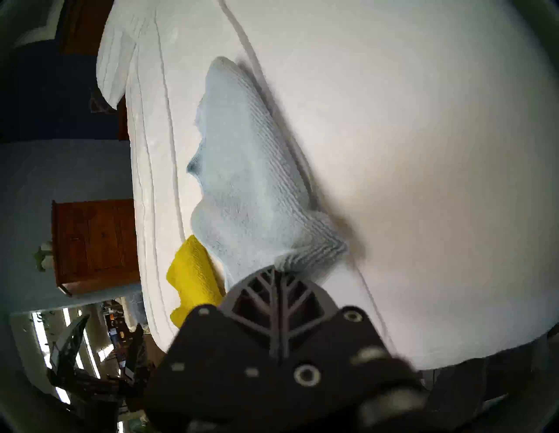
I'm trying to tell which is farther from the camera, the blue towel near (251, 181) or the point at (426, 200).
The blue towel near (251, 181)

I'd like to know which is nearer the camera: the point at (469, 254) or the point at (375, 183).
The point at (469, 254)

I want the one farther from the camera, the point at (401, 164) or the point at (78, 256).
The point at (78, 256)

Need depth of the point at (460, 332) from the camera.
3.1 inches

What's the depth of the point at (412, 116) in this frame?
3.5 inches

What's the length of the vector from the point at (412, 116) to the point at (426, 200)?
1.5 inches

